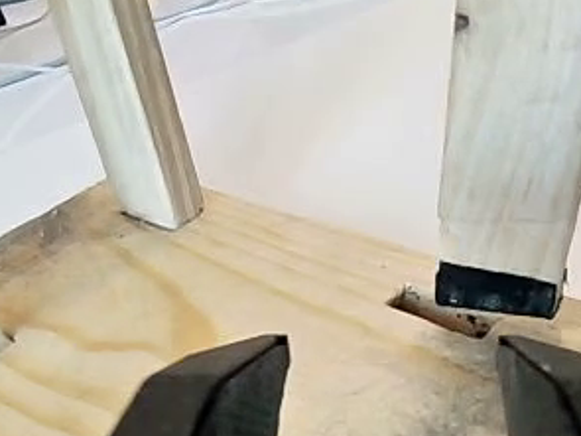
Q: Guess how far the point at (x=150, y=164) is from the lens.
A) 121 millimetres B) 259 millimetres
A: B
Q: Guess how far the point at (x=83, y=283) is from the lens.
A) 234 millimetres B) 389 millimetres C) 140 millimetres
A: A
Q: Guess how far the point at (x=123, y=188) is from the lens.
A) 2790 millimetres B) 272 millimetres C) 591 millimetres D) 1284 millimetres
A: B
